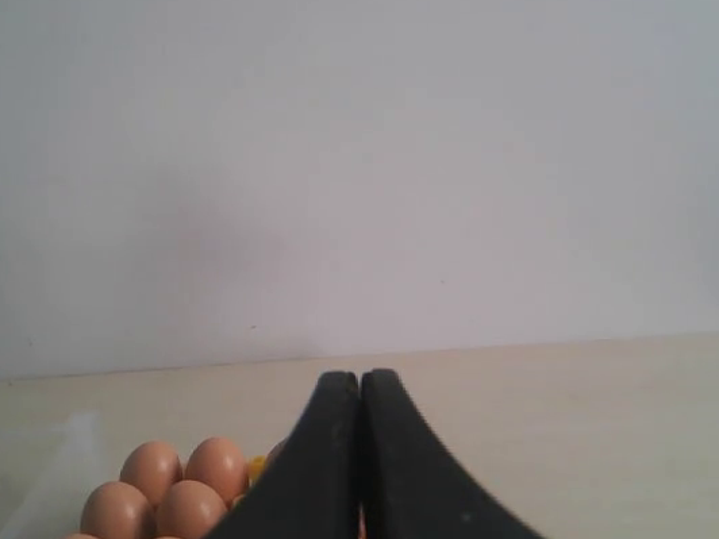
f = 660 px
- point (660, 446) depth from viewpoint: 54.3 centimeters.
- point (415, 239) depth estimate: 69.1 centimeters.
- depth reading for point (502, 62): 62.7 centimeters.
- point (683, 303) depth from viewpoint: 71.7 centimeters.
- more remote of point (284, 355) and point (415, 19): Point (284, 355).
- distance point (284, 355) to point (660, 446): 37.8 centimeters.
